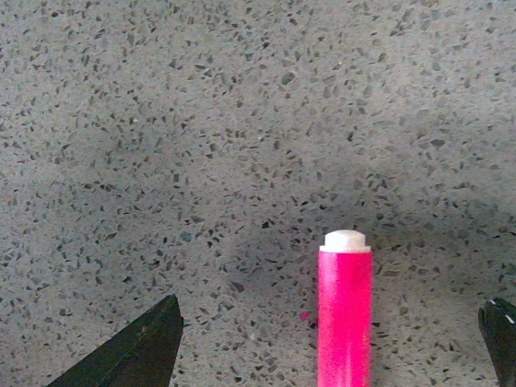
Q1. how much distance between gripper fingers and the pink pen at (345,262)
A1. That's about 1.4 centimeters.

